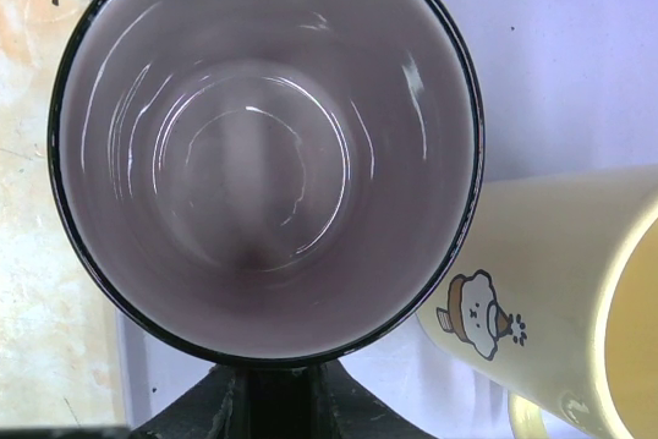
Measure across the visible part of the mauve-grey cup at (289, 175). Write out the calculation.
Real size ≈ 8.3 cm
Endpoints: (50, 175), (475, 175)
Size in the image = 475 - 50 = 425 px
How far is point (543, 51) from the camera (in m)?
0.194
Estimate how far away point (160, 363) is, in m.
0.187
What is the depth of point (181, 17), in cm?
9.9
